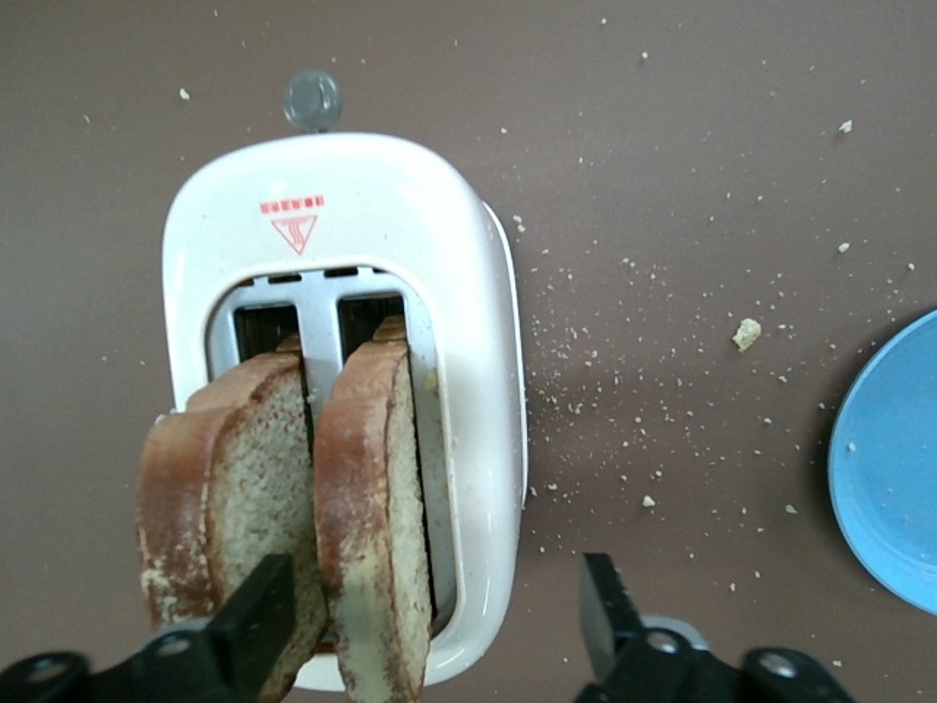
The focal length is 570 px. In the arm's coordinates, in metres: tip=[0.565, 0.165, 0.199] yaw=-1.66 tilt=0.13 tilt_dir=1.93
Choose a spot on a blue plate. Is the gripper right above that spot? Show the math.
Blue plate: pixel (883, 447)
Spot straight below the gripper: (461, 505)
Offset right in the image: about 0.237 m
Offset up in the image: about -0.023 m (measured in the arm's xy plane; from this camera angle, the point appears above the landing spot)
Image right, in the arm's axes = (cos(yaw), sin(yaw)) = (cos(-1.66), sin(-1.66)) = (-0.089, -0.996)
Image up, in the arm's axes = (-sin(yaw), cos(yaw)) = (0.996, -0.089)
Move = offset right * image right + offset up * image up = 0.237 * (-0.089, -0.996) + (-0.023) * (0.996, -0.089) = (-0.044, -0.234) m
Target = tip + move = (0.565, 0.165) + (-0.044, -0.234) = (0.521, -0.069) m
Length of the move = sqrt((-0.044)^2 + (-0.234)^2) = 0.238 m
Lined up (within 0.02 m)? 0.238 >= 0.02, so no
